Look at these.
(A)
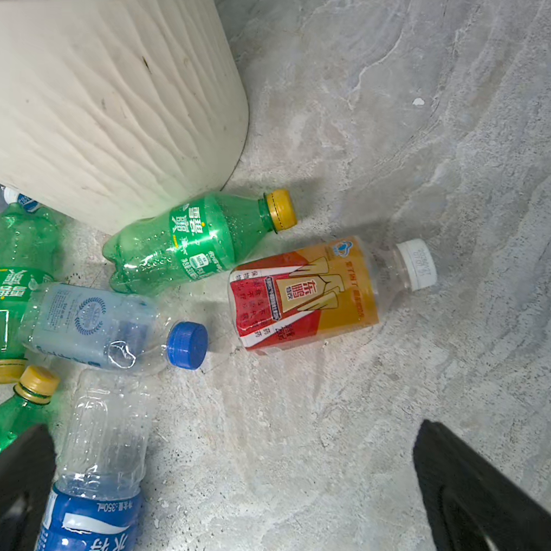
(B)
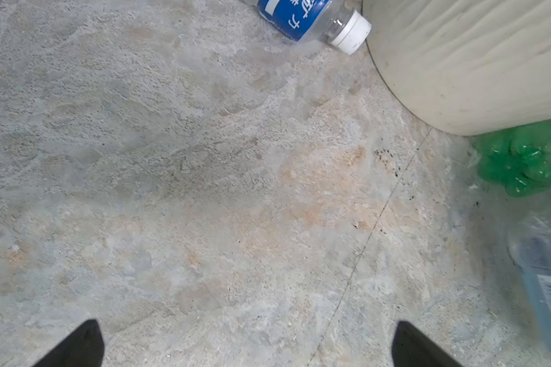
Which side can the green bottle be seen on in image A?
left
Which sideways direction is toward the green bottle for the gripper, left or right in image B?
right
